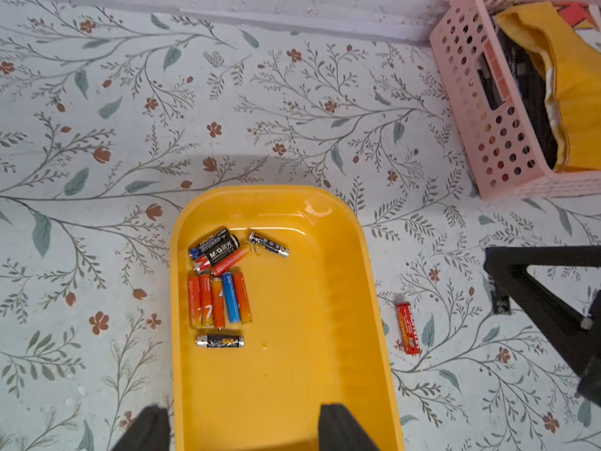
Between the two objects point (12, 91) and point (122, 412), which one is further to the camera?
point (12, 91)

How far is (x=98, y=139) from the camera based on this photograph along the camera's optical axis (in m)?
0.299

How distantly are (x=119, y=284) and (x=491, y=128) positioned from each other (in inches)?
17.03

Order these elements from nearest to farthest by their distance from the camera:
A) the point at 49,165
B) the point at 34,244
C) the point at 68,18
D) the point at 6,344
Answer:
the point at 6,344
the point at 34,244
the point at 49,165
the point at 68,18

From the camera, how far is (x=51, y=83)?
298 mm

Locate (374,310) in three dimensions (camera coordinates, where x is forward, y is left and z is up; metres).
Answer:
(0.275, -0.057, -0.065)

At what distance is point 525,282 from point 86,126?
374 mm

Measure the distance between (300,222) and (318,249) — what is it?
0.031 metres

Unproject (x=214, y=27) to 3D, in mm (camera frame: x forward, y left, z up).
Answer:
(379, 103, 215)

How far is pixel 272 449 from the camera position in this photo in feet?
0.889

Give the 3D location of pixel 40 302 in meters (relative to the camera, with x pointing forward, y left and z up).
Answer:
(0.244, 0.217, -0.060)

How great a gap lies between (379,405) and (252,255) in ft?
0.524

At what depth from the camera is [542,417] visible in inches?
14.60

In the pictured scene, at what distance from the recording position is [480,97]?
1.396ft

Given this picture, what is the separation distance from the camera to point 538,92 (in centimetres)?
43.1

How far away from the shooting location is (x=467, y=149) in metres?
0.441

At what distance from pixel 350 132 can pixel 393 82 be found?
0.334 feet

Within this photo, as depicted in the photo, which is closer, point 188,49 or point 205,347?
point 205,347

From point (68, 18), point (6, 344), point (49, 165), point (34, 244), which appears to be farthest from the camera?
point (68, 18)

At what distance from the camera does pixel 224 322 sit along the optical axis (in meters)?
0.281

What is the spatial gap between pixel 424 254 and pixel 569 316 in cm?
17.9

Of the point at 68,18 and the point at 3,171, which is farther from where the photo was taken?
the point at 68,18

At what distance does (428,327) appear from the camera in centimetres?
35.6
